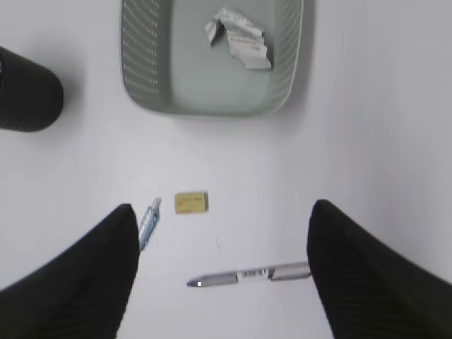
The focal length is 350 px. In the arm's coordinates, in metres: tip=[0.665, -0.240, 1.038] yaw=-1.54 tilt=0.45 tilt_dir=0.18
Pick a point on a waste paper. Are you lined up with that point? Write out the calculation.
Waste paper: at (239, 38)
Going straight down, the gripper lands at: (236, 183)
Error right in the picture ≈ 0.004 m
Error up in the picture ≈ 0.157 m
Picture right, in the arm's axes = (cos(yaw), sin(yaw)) = (cos(-1.54), sin(-1.54)) = (0.031, -1.000)
Picture up, in the arm's axes = (-sin(yaw), cos(yaw)) = (1.000, 0.031)
Move = error right × picture right + error up × picture up = 0.004 × (0.031, -1.000) + 0.157 × (1.000, 0.031) = (0.157, 0.001) m
New position = tip + move = (0.665, -0.240) + (0.157, 0.001) = (0.822, -0.239) m
Length of the move = √(0.157² + 0.001²) = 0.157 m
Lined up (within 0.02 m)? 0.157 ≥ 0.02, so no
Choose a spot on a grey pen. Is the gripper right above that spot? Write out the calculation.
Grey pen: at (247, 275)
Going straight down, the gripper lands at: (236, 183)
Error right in the picture ≈ 0.010 m
Error up in the picture ≈ -0.099 m
Picture right, in the arm's axes = (cos(yaw), sin(yaw)) = (cos(-1.54), sin(-1.54)) = (0.031, -1.000)
Picture up, in the arm's axes = (-sin(yaw), cos(yaw)) = (1.000, 0.031)
Move = error right × picture right + error up × picture up = 0.010 × (0.031, -1.000) + (-0.099) × (1.000, 0.031) = (-0.099, -0.013) m
New position = tip + move = (0.665, -0.240) + (-0.099, -0.013) = (0.566, -0.253) m
Length of the move = √((-0.099)² + (-0.013)²) = 0.100 m
Lined up (within 0.02 m)? 0.100 ≥ 0.02, so no
